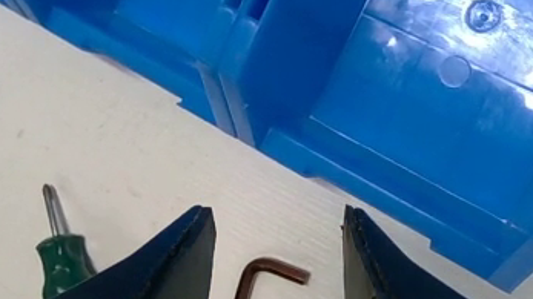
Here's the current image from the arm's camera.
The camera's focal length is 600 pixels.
- Project the centers of the screwdriver at pixel (68, 267) and the hex key at pixel (274, 267) onto the image's horizontal axis. Which end of the resulting interval, right or left, comes from the screwdriver at pixel (68, 267)? Answer in JSON.
- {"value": "left"}
- To move the hex key at pixel (274, 267) onto the spot of the screwdriver at pixel (68, 267) by the shortest path, which way does it go in the image, right or left? Answer in JSON.
- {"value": "left"}
